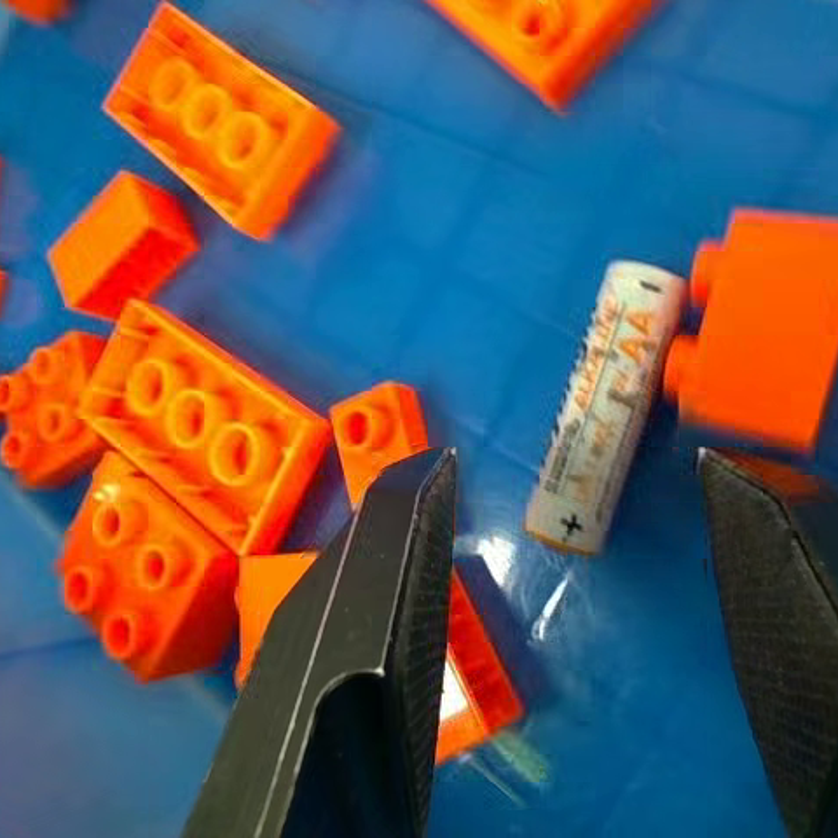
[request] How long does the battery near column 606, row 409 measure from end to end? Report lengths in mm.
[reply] It comes to about 47 mm.
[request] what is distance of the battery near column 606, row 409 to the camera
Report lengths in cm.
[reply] Roughly 10.8 cm from the viewpoint.
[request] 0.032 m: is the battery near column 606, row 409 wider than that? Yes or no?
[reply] no
